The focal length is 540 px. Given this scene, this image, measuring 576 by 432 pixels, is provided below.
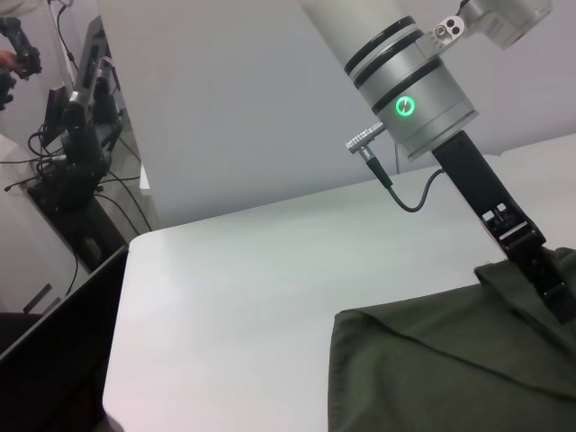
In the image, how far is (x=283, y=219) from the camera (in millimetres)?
805

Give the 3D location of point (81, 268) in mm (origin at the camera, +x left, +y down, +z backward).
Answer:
(737, 177, -1914)

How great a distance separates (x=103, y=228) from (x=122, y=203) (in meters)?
0.25

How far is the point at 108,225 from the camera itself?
1.92m

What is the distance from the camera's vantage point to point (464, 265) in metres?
0.60

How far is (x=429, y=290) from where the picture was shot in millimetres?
563

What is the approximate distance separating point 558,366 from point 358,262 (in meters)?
0.26

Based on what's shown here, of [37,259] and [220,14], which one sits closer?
[220,14]

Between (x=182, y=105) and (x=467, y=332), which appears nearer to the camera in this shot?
(x=467, y=332)

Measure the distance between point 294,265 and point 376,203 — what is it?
7.76 inches

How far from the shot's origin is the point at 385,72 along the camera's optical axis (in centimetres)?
39.8

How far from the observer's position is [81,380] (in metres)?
0.71

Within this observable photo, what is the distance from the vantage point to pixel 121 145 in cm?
230.2

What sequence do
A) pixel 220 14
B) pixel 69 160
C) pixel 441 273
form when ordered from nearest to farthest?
pixel 441 273 → pixel 220 14 → pixel 69 160

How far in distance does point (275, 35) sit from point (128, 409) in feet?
1.78

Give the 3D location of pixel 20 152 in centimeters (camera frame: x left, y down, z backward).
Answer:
(89.6, -21.5, -181.0)

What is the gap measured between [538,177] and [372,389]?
0.49m

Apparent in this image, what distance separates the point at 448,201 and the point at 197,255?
0.35 metres

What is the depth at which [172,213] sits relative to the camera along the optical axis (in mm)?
880

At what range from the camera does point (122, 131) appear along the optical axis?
91.44 inches

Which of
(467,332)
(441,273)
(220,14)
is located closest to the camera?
(467,332)

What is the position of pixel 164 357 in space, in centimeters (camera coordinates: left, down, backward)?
(12.6, 13.7, -53.6)

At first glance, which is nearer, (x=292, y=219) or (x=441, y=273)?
(x=441, y=273)
